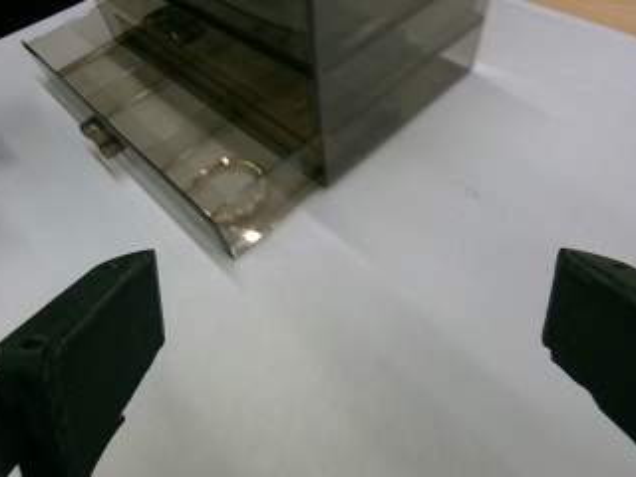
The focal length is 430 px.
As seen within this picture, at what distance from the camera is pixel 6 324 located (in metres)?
0.201

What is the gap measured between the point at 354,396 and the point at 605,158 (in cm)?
18.1

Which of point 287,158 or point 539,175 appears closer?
point 287,158

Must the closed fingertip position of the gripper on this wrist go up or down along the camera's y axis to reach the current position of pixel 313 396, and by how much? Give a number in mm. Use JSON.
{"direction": "down", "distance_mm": 56}

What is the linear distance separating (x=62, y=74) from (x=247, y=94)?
17.8cm

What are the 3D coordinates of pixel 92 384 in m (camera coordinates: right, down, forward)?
(-0.036, 0.023, 0.068)

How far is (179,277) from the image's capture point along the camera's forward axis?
208 mm

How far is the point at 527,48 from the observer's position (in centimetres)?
28.6

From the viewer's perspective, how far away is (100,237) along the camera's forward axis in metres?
0.226

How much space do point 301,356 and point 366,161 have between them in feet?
0.374

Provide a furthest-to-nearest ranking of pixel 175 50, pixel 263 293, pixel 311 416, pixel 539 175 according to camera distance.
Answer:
pixel 175 50 → pixel 539 175 → pixel 263 293 → pixel 311 416

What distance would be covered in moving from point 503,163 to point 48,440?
22.9 centimetres

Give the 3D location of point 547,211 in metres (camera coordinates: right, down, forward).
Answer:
(0.112, -0.013, 0.211)

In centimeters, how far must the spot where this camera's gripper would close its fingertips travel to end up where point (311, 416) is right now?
8.3

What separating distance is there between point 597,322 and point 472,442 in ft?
0.319

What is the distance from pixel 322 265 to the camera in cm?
20.5

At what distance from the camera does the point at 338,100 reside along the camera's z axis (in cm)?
19.0

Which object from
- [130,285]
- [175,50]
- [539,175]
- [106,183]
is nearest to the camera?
[130,285]

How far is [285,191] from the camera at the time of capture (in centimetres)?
21.7

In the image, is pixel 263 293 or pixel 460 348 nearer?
pixel 460 348

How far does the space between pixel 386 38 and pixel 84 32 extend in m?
0.245

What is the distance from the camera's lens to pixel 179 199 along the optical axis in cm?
20.8

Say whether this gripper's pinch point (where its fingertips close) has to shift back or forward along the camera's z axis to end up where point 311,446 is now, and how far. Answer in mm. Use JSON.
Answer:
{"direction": "forward", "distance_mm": 48}

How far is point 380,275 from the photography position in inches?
7.84

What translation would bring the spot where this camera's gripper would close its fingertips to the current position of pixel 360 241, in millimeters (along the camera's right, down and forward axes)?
(13, -5, 98)

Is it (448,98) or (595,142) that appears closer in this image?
(595,142)

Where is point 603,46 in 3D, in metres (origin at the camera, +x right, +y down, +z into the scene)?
(0.185, -0.124, 0.280)
